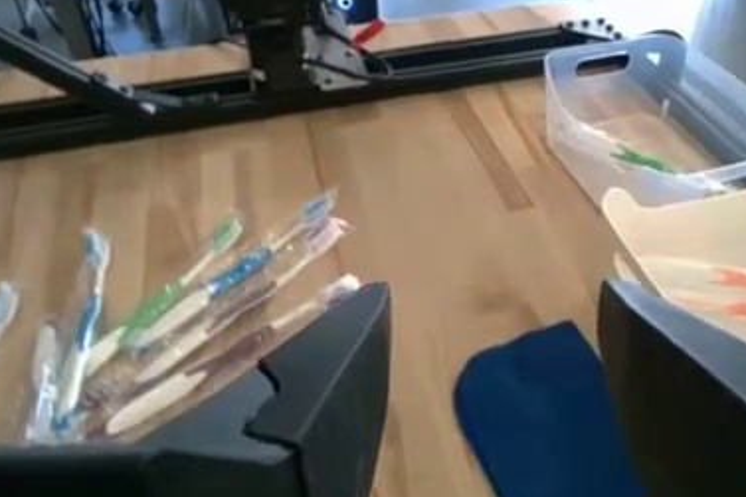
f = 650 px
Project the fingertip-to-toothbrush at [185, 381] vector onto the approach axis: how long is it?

23.3 cm

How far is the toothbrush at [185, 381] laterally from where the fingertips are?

17.2 cm left

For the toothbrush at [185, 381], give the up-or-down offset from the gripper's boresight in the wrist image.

18.3 cm down

